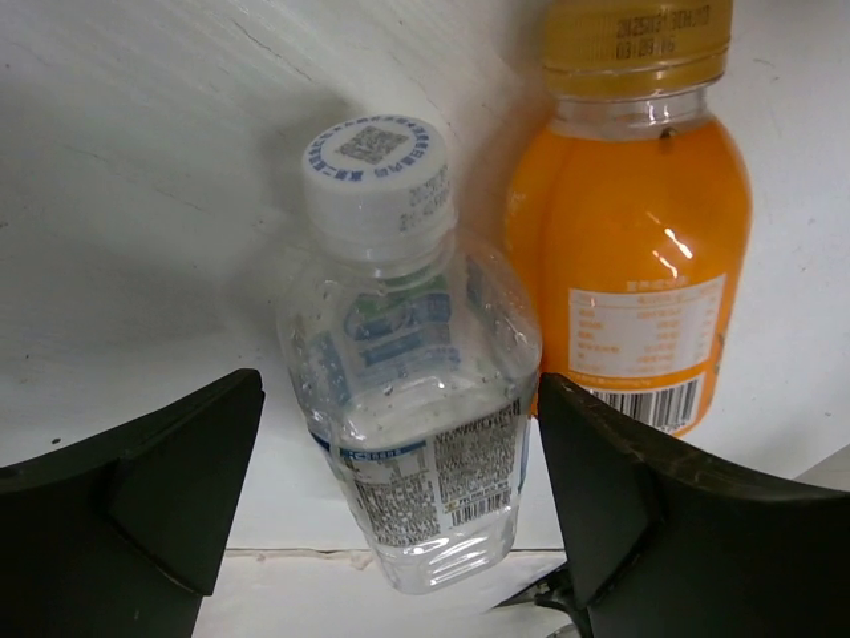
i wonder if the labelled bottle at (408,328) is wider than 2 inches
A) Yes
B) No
A)
